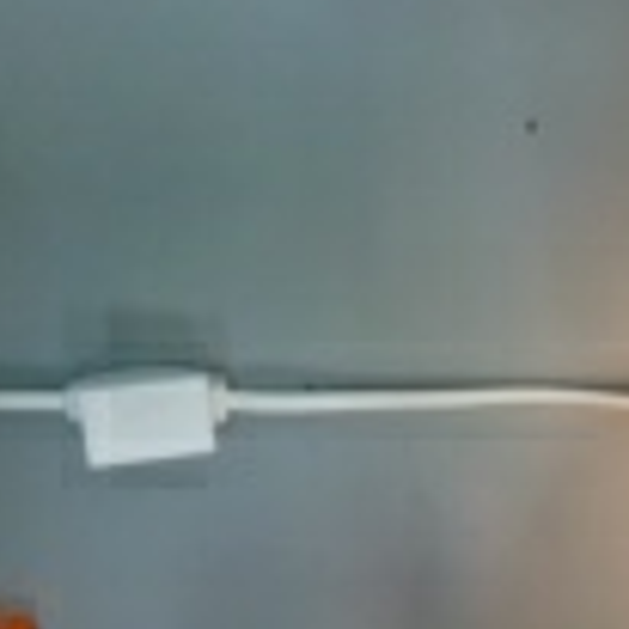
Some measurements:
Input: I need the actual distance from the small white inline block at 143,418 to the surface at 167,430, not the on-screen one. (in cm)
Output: 0.9
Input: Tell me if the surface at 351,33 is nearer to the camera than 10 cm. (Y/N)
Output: N
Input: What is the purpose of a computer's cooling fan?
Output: A cooling fan moves air through the computer to carry heat away from its components.
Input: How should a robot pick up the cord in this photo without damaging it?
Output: It should grip the cord gently and lift it slowly, without pulling hard or bending it sharply.
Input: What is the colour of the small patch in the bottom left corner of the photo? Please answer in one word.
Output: Orange
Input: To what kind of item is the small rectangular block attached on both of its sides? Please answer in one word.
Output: Cable
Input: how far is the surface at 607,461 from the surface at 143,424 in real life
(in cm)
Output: 17.4
